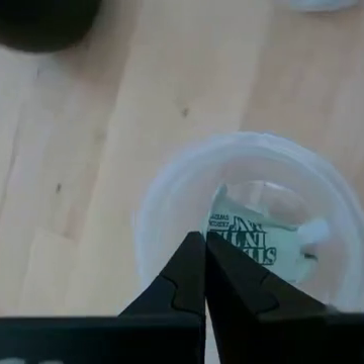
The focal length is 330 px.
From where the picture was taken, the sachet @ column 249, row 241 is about 16.1 centimetres away.
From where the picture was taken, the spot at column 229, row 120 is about 20.2 centimetres away.
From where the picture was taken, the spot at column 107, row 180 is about 23.4 centimetres away.
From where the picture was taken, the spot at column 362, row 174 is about 17.2 centimetres away.
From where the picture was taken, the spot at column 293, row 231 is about 18.1 centimetres away.
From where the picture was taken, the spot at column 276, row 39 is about 19.3 centimetres away.
